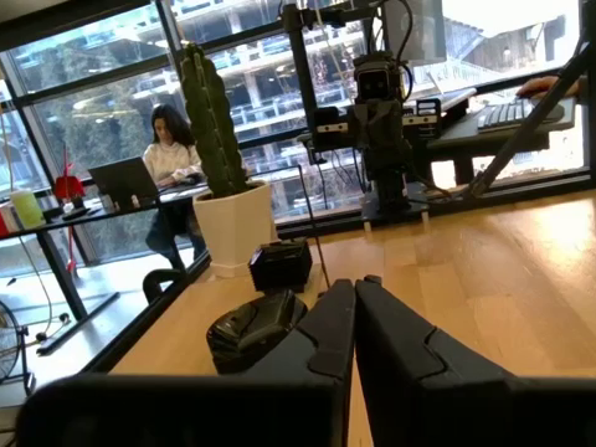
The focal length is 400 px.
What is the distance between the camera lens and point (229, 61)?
10.581 ft

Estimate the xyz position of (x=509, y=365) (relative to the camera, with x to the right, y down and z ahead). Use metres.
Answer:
(0.183, 0.123, 0.335)

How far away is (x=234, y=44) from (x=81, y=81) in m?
1.300

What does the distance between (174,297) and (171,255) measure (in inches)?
88.50

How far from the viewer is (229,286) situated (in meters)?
0.662

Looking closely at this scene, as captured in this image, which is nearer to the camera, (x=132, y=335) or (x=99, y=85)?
(x=132, y=335)

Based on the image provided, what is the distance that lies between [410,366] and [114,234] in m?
3.960

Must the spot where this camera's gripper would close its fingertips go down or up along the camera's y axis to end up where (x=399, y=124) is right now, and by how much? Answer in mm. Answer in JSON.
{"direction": "up", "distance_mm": 163}

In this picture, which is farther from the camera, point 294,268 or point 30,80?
point 30,80

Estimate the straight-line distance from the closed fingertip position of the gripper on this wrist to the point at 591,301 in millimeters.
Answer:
402

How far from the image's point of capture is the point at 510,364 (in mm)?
337

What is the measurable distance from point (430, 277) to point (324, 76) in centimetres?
268.8

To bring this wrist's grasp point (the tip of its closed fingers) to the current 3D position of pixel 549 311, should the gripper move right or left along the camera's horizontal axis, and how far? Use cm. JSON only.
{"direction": "right", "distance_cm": 23.9}

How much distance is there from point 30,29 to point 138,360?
344.5 centimetres

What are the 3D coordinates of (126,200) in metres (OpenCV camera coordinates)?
(-0.953, -0.127, 2.278)

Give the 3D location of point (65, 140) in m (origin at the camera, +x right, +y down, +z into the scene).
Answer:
(-1.995, -0.708, 3.535)

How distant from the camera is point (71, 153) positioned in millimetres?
3563

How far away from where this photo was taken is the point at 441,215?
73.2 centimetres

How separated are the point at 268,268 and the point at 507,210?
444 mm

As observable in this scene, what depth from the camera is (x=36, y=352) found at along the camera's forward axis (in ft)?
8.329

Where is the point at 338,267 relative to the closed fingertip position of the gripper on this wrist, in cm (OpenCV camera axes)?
(4.8, 4.9, 51.8)

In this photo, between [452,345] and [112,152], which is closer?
[452,345]

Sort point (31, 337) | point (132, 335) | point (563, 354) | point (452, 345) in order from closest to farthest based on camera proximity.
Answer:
point (452, 345), point (563, 354), point (132, 335), point (31, 337)

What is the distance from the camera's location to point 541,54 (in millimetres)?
2867

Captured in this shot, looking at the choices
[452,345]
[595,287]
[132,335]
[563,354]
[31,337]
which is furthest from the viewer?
[31,337]

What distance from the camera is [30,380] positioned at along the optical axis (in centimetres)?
222.7

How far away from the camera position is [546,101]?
2.147ft
